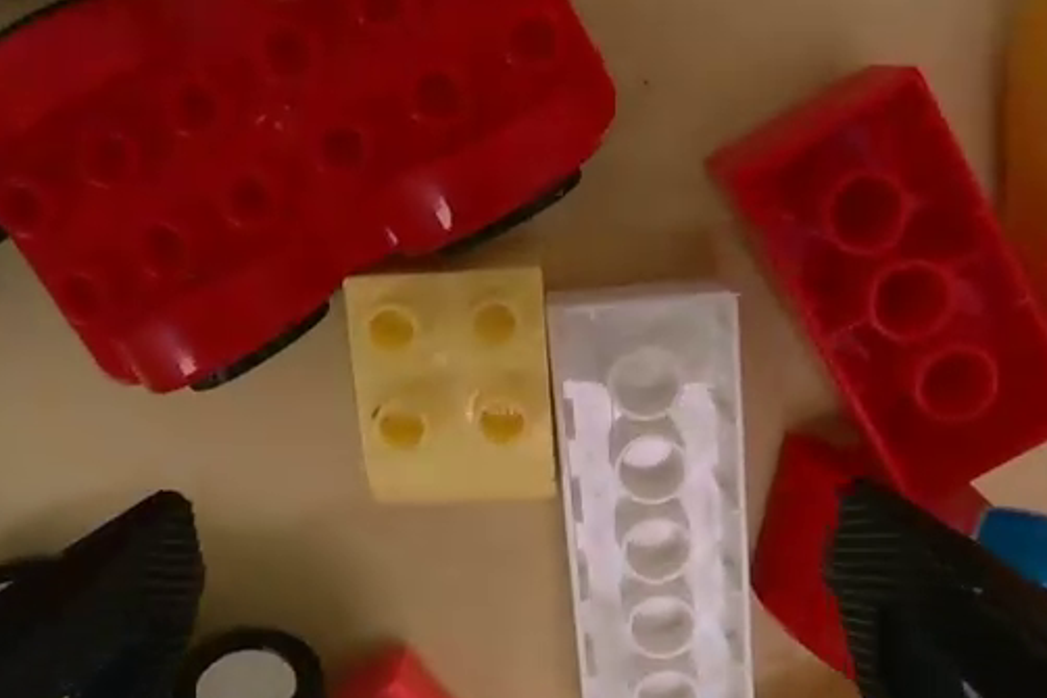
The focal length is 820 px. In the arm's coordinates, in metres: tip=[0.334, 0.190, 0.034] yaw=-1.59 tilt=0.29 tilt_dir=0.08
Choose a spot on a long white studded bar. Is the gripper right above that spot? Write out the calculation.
Long white studded bar: at (653, 501)
Going straight down, the gripper lands at: (524, 410)
Gap right in the picture: about 0.022 m
Gap up in the picture: about -0.020 m
Picture right, in the arm's axes = (cos(yaw), sin(yaw)) = (cos(-1.59), sin(-1.59)) = (-0.019, -1.000)
Picture up, in the arm's axes = (-sin(yaw), cos(yaw)) = (1.000, -0.019)
Move = gap right * picture right + gap up * picture up = 0.022 * (-0.019, -1.000) + (-0.020) * (1.000, -0.019) = (-0.020, -0.022) m
Target = tip + move = (0.334, 0.190) + (-0.020, -0.022) = (0.314, 0.168) m
Length of the move = sqrt((-0.020)^2 + (-0.022)^2) = 0.030 m
Lined up (within 0.02 m)? 0.030 >= 0.02, so no
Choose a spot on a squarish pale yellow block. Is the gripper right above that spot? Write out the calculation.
Squarish pale yellow block: at (453, 386)
Going straight down, the gripper lands at: (524, 410)
Gap right in the picture: about -0.012 m
Gap up in the picture: about 0.004 m
Picture right, in the arm's axes = (cos(yaw), sin(yaw)) = (cos(-1.59), sin(-1.59)) = (-0.019, -1.000)
Picture up, in the arm's axes = (-sin(yaw), cos(yaw)) = (1.000, -0.019)
Move = gap right * picture right + gap up * picture up = -0.012 * (-0.019, -1.000) + 0.004 * (1.000, -0.019) = (0.004, 0.012) m
Target = tip + move = (0.334, 0.190) + (0.004, 0.012) = (0.338, 0.202) m
Length of the move = sqrt(0.004^2 + 0.012^2) = 0.013 m
Lined up (within 0.02 m)? 0.013 < 0.02, so yes
